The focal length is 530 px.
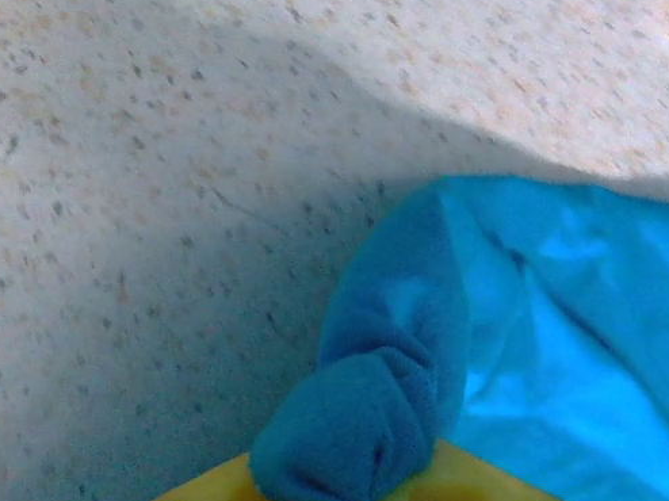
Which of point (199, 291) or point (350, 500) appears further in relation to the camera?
point (199, 291)

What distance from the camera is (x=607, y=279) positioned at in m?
0.205

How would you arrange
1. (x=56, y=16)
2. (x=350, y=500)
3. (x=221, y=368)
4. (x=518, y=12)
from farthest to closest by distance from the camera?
(x=518, y=12)
(x=221, y=368)
(x=56, y=16)
(x=350, y=500)

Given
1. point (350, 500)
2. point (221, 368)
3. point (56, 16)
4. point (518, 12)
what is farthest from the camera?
point (518, 12)

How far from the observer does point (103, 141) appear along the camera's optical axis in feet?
0.500

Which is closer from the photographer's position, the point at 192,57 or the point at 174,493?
the point at 174,493

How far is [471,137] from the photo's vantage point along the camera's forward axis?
19.0 cm

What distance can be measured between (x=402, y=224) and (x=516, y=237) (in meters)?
0.064

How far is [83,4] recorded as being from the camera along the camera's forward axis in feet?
0.484

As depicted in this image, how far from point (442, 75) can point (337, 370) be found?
134 mm

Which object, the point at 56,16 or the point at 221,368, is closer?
the point at 56,16

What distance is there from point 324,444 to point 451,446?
21 mm

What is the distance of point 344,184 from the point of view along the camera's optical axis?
0.176 metres

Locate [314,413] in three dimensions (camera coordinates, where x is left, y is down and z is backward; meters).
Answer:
(0.003, 0.024, -0.076)

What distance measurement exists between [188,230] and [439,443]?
0.108 meters

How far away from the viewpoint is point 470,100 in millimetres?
188

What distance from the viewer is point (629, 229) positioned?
0.674ft

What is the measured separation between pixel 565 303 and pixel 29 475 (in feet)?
0.625

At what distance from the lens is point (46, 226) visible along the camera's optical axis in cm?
15.0

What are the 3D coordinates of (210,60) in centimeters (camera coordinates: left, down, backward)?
(3.7, -5.7, -15.9)

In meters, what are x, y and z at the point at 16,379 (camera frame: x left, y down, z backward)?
(0.090, 0.037, -0.151)

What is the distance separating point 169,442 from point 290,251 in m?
0.071

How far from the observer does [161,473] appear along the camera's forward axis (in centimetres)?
16.7
